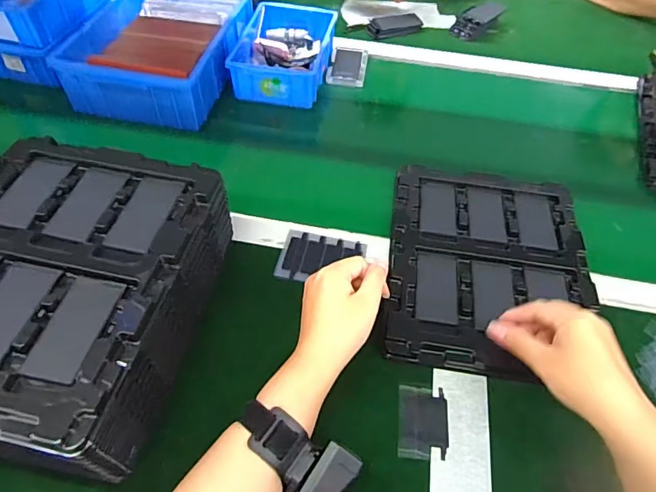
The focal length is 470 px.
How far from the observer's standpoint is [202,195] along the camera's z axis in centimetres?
45.1

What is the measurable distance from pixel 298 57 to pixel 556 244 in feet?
1.60

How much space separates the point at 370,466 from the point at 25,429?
0.865ft

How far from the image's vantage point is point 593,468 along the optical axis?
1.261 feet

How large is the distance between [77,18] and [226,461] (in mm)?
708

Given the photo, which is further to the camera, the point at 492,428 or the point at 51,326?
the point at 492,428

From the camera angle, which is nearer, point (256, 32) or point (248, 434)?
point (248, 434)

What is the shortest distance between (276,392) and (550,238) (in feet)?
1.22

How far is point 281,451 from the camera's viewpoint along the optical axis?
346mm

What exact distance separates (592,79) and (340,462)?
2.556ft

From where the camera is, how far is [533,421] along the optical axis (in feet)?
1.39

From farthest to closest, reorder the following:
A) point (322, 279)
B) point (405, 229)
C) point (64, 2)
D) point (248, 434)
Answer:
point (64, 2) > point (405, 229) > point (322, 279) > point (248, 434)

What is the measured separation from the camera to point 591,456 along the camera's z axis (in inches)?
15.42

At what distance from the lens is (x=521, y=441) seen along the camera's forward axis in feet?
1.35

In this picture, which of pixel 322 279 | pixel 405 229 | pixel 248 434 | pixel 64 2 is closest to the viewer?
pixel 248 434

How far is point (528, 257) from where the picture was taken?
0.53 meters

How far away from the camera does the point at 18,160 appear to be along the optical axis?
0.47 metres

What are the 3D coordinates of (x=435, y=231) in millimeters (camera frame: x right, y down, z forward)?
(127, -17, 552)

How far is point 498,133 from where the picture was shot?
30.41 inches

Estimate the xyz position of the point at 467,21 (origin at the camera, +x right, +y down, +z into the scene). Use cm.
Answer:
(25.5, -41.1, 85.8)

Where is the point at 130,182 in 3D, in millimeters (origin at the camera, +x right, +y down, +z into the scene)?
(-198, -63, 469)

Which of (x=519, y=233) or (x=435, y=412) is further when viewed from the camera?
(x=519, y=233)

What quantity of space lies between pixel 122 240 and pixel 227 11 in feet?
1.54
